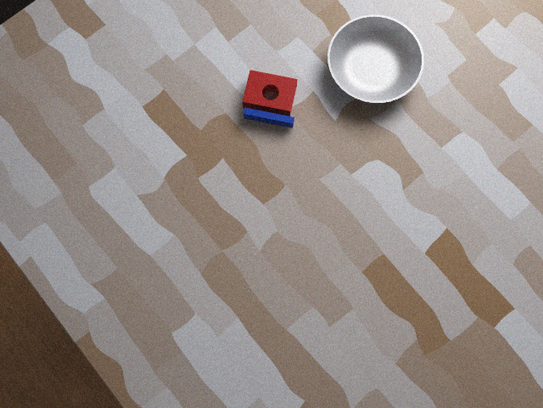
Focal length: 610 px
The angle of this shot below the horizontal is 76°.
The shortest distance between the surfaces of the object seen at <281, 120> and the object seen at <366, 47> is 7.7cm.
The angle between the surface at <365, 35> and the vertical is 54°.
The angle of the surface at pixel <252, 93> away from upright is 90°.
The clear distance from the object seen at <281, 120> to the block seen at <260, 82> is 0.5cm.
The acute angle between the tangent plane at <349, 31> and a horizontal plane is 51°.
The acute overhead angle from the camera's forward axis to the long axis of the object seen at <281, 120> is 77°.
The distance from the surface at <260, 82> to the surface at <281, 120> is 6.3cm.
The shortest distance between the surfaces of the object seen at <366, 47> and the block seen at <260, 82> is 4.8cm.
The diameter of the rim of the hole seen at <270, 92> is 2.4cm.
